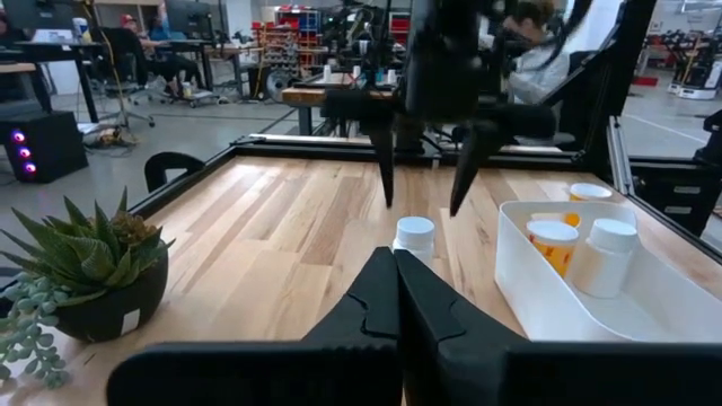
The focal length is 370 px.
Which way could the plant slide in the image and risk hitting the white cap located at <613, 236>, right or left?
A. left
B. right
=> B.
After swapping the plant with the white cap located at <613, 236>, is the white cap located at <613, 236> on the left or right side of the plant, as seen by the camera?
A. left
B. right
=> A.
